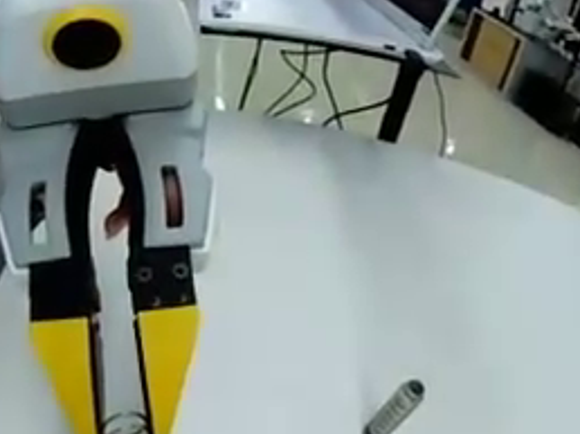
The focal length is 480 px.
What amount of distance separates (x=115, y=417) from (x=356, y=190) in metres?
0.405

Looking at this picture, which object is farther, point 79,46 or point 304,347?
point 304,347

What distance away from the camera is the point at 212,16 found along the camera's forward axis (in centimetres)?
46.5

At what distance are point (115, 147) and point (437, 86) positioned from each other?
152.14 inches

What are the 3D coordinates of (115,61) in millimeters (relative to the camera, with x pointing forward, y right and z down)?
(150, -55, -55)

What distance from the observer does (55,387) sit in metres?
0.130

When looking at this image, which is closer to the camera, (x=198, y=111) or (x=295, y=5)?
(x=198, y=111)

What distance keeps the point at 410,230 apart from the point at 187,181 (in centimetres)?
34.5

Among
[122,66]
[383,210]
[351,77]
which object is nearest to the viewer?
[122,66]

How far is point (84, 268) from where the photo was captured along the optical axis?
151 millimetres

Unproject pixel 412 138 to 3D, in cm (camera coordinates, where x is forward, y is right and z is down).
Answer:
(272.3, 72.8, -47.8)

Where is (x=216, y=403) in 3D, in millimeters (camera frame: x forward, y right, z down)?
(265, -41, 110)

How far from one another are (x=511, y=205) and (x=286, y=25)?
14.75 inches

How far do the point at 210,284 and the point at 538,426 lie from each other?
29.0cm

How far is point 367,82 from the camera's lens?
3.135m

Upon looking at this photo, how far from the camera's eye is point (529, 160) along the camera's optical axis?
3230 millimetres

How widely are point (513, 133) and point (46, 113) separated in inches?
158.48

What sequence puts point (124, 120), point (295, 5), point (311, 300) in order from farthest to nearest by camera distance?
point (295, 5) → point (311, 300) → point (124, 120)

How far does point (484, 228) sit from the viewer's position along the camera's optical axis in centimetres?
53.7

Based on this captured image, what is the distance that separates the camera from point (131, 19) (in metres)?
0.138

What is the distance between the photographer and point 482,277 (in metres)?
0.455

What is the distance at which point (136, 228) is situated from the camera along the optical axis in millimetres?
166
